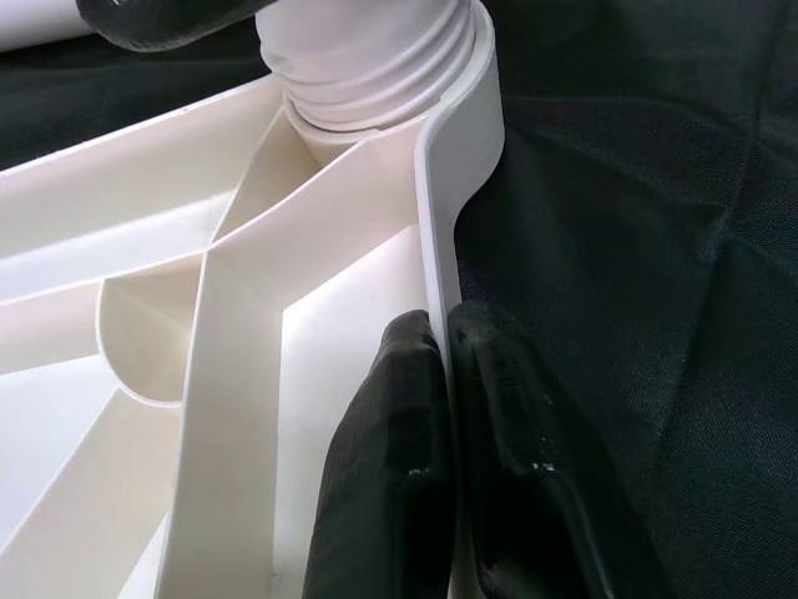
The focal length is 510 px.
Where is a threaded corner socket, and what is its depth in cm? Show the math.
Position in the image: (375, 74)
Edges: (269, 68), (449, 68)
Size in pixels = 449 - 269 = 180 px
True size ≈ 4.3 cm
Depth = focal length * true size / size in pixels = 510 * 4.3 / 180 = 12.2 cm
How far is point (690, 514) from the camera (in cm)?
10.0
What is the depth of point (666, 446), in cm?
10.7
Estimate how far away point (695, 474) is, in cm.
10.3
